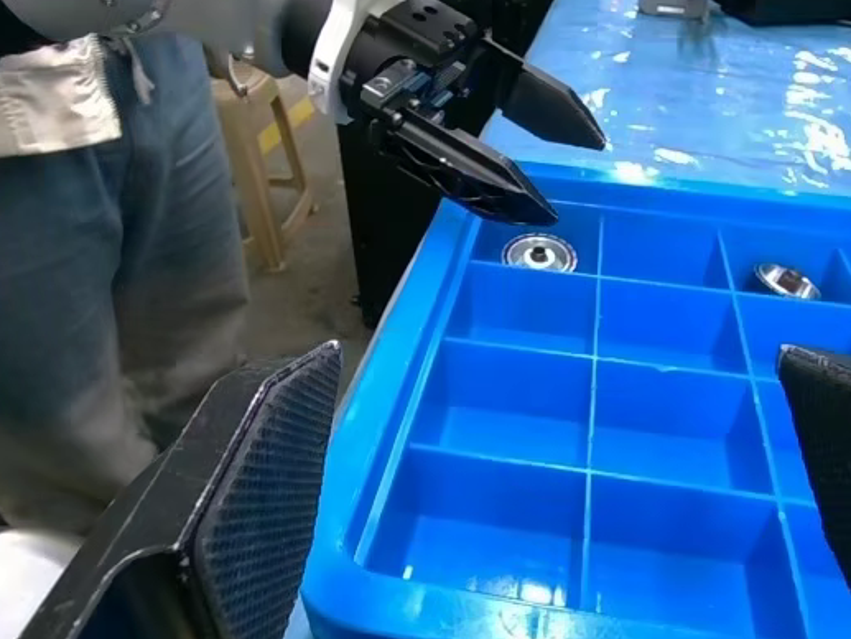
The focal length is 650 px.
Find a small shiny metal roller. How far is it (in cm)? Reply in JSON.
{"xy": [782, 280], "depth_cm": 28.6}
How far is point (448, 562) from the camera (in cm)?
20.1
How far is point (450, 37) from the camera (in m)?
0.267
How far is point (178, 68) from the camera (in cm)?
56.0
